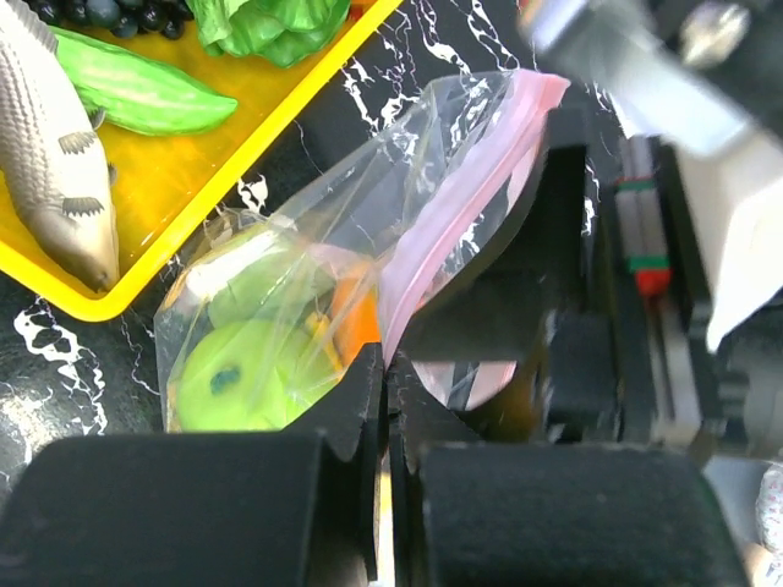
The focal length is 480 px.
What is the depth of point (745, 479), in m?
0.629
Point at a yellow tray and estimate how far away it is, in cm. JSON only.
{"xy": [173, 182], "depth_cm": 33.6}
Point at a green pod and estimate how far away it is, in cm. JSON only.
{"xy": [148, 97], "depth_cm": 28.8}
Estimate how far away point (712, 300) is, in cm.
8.4
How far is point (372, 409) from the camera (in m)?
0.093
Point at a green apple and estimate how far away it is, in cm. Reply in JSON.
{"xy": [246, 390], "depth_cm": 21.2}
